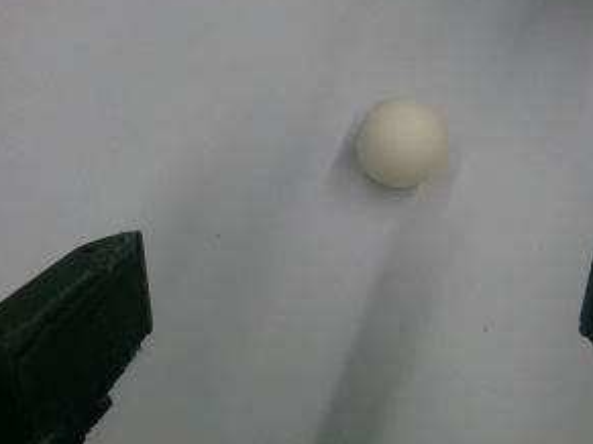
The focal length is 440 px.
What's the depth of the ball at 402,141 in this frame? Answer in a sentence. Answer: Measured from the camera, the ball at 402,141 is 0.183 meters away.
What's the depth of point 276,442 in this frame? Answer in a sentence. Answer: Measured from the camera, point 276,442 is 0.180 meters away.
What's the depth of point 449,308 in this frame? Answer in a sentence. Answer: Measured from the camera, point 449,308 is 0.189 meters away.
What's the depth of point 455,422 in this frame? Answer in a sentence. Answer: Measured from the camera, point 455,422 is 0.173 meters away.
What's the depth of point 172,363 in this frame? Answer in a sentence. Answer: Measured from the camera, point 172,363 is 0.198 meters away.
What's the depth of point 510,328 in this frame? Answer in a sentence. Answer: Measured from the camera, point 510,328 is 0.183 meters away.
